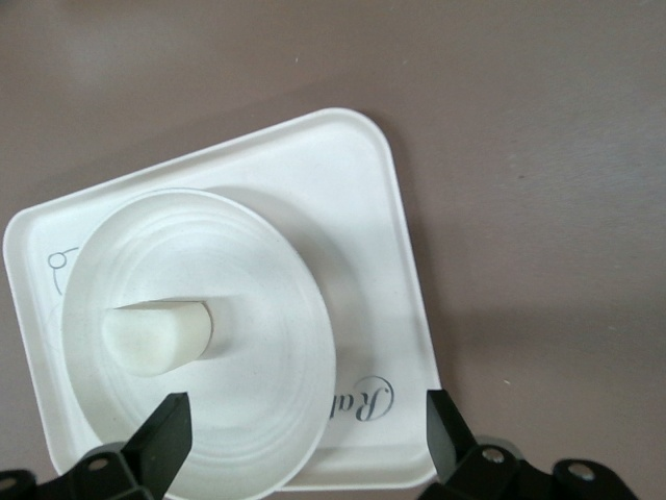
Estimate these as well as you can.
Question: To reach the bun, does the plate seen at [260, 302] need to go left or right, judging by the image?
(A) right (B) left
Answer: (B) left

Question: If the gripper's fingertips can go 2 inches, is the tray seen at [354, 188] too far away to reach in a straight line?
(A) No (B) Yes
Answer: (B) Yes

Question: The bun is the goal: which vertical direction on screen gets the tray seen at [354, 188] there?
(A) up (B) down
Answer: (B) down

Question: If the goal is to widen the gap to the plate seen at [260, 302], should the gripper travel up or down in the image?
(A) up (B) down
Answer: (B) down

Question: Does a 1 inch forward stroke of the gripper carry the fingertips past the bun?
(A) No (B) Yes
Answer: (A) No

